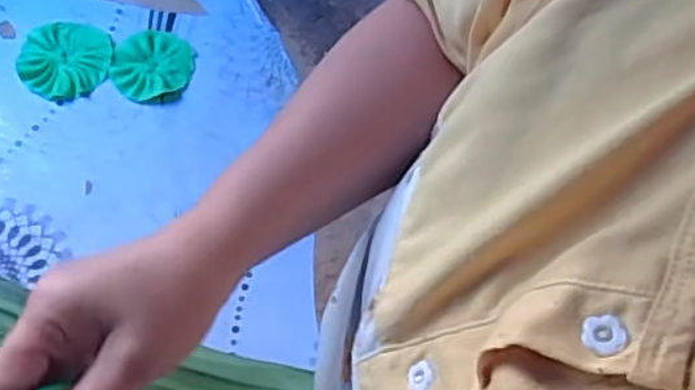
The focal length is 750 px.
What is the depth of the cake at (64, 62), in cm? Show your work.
Edges: (15, 62), (111, 62)
True span: about 8.1 cm
Apparent span = 111 - 15 = 96 px
Depth = focal length * true span / apparent span = 750 * 8.1 / 96 = 63.3 cm
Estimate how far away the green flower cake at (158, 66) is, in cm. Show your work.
Edges: (109, 68), (195, 68)
True span: about 7.3 cm
Apparent span = 195 - 109 = 86 px
Depth = focal length * true span / apparent span = 750 * 7.3 / 86 = 63.7 cm
